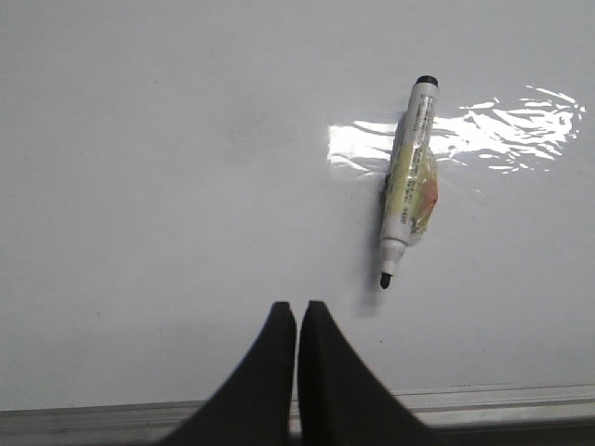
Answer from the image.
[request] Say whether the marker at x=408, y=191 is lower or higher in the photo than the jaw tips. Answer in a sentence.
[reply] The marker at x=408, y=191 is higher in the photo.
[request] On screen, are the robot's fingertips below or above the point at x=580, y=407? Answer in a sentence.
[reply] The robot's fingertips appear above the point at x=580, y=407 in the picture.
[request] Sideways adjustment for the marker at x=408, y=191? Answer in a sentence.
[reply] Relative to the jaws, the side-to-side position of the marker at x=408, y=191 is 6.1 cm to the right.
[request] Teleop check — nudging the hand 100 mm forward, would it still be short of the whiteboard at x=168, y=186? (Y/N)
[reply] Y.
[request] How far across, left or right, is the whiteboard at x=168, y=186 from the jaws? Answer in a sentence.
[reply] With respect to the gripper tips, the lateral displacement of the whiteboard at x=168, y=186 is 7.4 cm to the left.
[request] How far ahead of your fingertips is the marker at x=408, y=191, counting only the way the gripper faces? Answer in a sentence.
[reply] The along-axis distance from the fingertips to the marker at x=408, y=191 works out to 13.3 cm.
